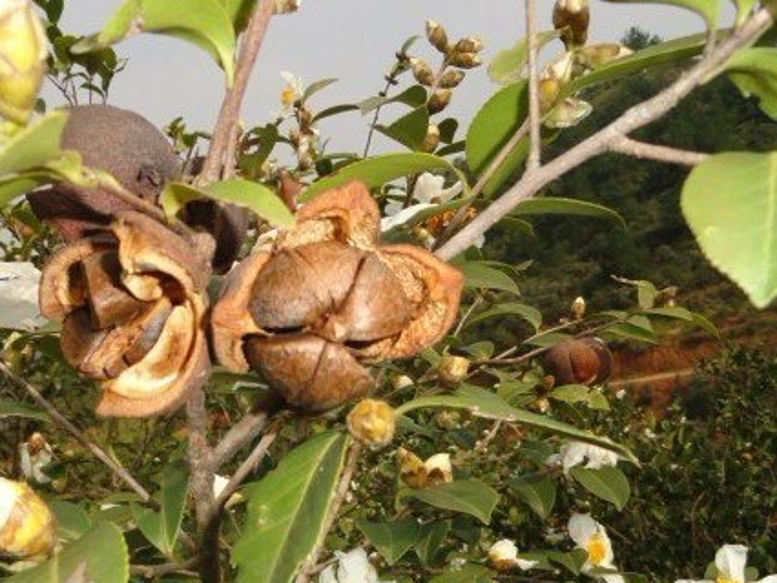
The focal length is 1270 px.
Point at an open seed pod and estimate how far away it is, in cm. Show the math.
Pixel: (331, 303)
Opposite edges: (214, 348), (438, 259)
Size in pixels = √((438 - 214)² + (348 - 259)²) = 241 px
Real size ≈ 5.4 cm
Depth = focal length × real size / size in pixels = 1270 × 5.4 / 241 = 28.5 cm
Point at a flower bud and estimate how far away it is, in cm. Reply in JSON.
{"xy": [11, 518], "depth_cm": 28.7}
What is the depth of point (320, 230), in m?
0.294
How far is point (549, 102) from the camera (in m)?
0.335
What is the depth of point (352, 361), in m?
0.286
